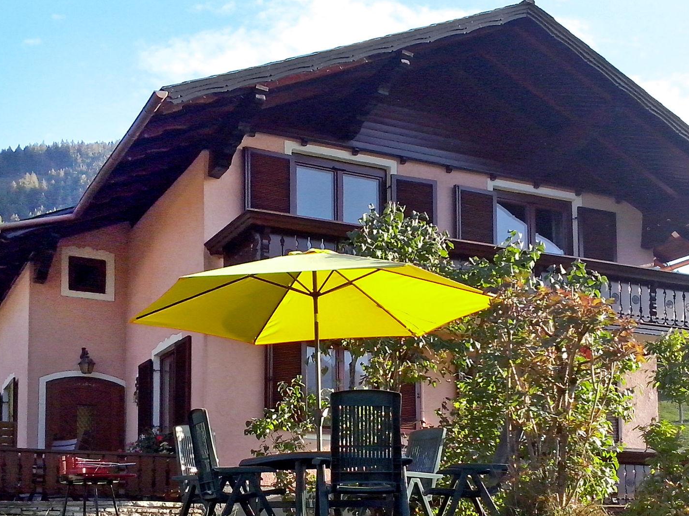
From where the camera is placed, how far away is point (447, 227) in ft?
50.6

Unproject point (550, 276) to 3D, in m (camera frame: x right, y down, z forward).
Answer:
(1.90, 0.17, 10.12)

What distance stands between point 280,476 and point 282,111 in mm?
5545

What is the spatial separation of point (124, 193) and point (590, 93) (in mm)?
6952

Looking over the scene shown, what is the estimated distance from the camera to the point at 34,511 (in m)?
11.7

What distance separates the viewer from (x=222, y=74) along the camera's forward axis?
41.0 feet

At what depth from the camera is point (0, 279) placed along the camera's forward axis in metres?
18.5

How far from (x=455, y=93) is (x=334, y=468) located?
9737 mm

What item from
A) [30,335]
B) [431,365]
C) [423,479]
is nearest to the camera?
[423,479]

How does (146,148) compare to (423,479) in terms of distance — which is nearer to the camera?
(423,479)

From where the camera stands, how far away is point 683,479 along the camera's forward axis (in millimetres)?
9597

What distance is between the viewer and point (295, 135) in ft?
46.8

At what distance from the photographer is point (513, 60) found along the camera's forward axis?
16074 mm

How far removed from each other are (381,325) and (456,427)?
195 cm

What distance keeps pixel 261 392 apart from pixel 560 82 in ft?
22.3

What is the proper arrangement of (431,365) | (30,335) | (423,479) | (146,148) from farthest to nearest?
(30,335) → (146,148) → (431,365) → (423,479)

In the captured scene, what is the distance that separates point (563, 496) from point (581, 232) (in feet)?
30.8

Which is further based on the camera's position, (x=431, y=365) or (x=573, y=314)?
(x=431, y=365)

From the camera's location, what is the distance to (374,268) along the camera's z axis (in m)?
7.96

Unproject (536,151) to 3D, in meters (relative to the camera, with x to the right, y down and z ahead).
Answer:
(2.90, -1.62, 16.63)

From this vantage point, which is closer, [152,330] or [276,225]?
[276,225]

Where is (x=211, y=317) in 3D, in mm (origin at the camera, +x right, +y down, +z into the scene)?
(-1131, 506, 9260)

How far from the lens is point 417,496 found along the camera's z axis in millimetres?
8040
